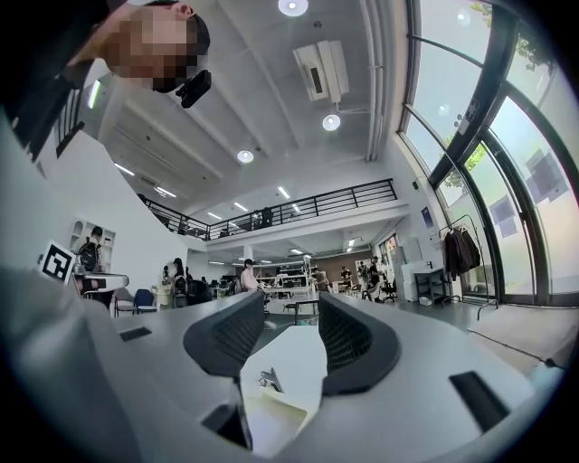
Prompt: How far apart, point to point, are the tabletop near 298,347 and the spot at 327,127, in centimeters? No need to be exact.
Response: Approximately 465 cm

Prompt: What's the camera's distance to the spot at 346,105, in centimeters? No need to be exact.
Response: Approximately 335 cm

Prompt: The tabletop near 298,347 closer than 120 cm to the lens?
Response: Yep

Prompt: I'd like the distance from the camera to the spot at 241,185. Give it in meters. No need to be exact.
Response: Approximately 6.18 m

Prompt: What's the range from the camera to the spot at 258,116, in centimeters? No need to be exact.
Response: Approximately 399 cm

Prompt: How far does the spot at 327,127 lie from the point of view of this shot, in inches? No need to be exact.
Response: Approximately 134 in

